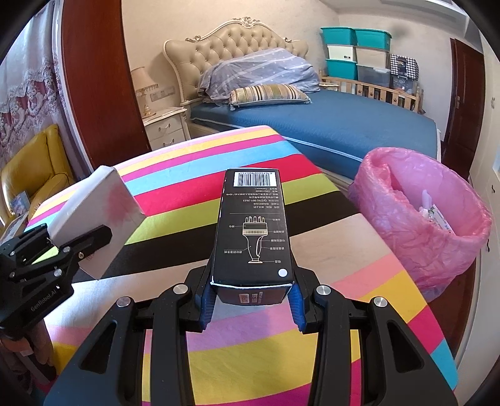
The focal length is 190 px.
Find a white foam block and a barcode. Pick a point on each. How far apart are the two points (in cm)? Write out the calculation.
White foam block: pixel (103, 199), depth ~ 13.2 cm
Barcode: pixel (266, 179), depth ~ 12.8 cm
Offset in the image plane ~ 14.0 cm
Depth offset = 13.2 - 12.8 = 0.4 cm
Distance = sqrt(offset in the image plane**2 + depth offset**2) = sqrt(14.0**2 + 0.4**2) = 14.0 cm
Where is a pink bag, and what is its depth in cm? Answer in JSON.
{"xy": [398, 198], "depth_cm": 16.3}
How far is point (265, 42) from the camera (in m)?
1.720
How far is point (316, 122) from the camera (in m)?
0.834
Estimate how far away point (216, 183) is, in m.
0.273
